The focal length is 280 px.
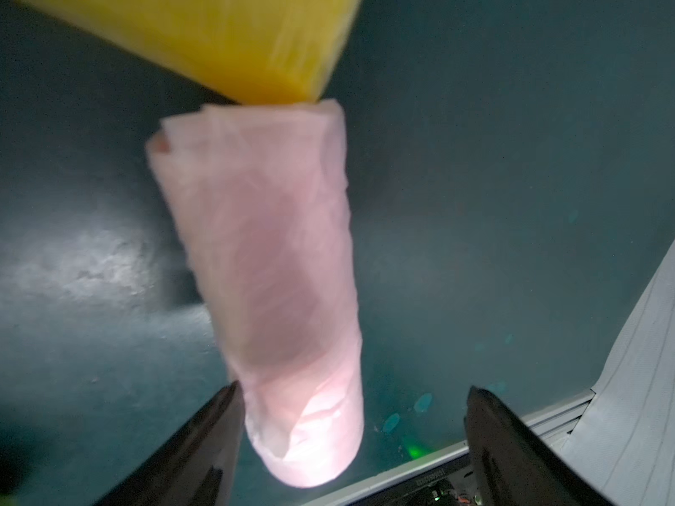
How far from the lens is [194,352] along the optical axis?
0.128 metres

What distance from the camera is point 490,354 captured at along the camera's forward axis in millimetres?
227

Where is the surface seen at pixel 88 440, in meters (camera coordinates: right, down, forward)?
(-0.102, 0.072, 0.126)

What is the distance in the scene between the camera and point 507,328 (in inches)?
8.73

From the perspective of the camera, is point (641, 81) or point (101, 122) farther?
point (641, 81)

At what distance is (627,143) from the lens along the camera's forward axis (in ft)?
0.608

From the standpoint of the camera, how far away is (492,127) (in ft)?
0.449

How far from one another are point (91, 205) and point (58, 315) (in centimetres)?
3.9

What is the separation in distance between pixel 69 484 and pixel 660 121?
15.80 inches

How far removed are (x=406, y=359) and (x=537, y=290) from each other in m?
0.123

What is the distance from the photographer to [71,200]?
9.1cm

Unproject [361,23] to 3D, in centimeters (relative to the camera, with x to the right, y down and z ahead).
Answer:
(0.9, -7.6, 9.8)

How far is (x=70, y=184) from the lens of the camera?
3.53 inches

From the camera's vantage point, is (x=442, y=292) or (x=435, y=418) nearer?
(x=442, y=292)

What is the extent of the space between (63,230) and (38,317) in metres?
0.031

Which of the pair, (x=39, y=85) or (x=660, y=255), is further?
(x=660, y=255)

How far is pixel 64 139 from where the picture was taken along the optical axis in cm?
8.5
